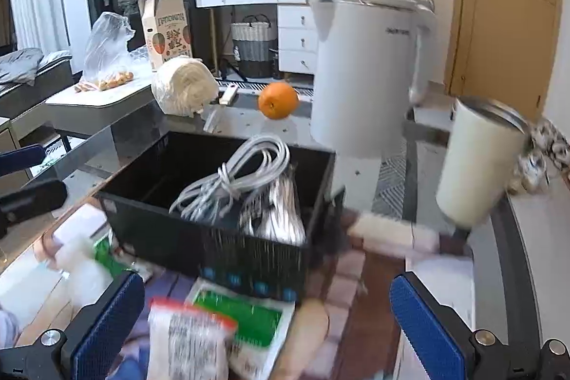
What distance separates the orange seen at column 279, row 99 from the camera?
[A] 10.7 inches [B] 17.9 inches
[B] 17.9 inches

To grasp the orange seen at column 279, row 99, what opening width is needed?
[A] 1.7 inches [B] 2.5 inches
[B] 2.5 inches

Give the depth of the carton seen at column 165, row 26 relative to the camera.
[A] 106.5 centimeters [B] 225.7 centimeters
[A] 106.5 centimeters

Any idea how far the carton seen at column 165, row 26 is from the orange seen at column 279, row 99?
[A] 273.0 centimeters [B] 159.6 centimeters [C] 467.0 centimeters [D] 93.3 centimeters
[D] 93.3 centimeters

